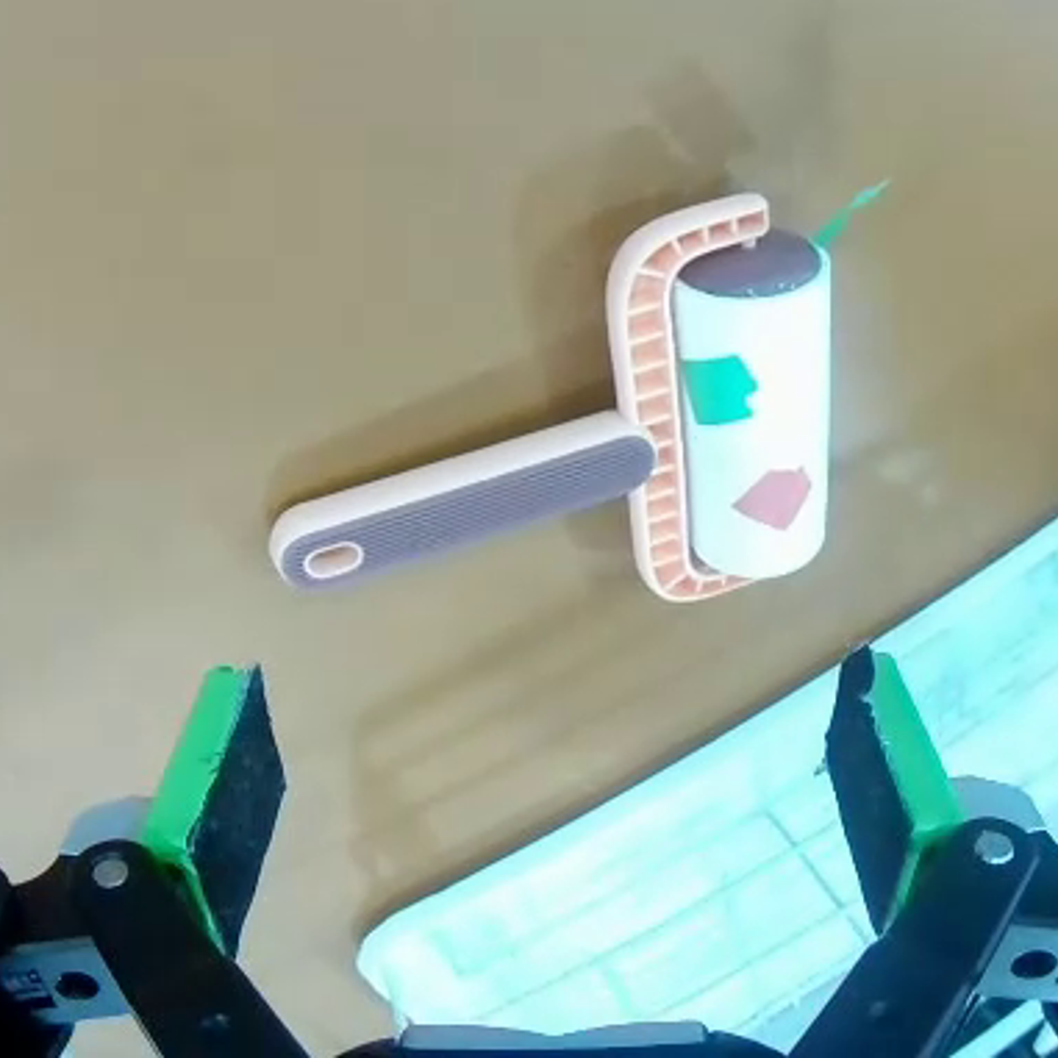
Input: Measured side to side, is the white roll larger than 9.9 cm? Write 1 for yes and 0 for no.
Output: 0
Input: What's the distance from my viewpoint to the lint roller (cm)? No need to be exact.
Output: The distance between the camera and the lint roller comes out to 29 cm.
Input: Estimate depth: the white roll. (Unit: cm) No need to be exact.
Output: The camera is separated from the white roll by 26 cm.
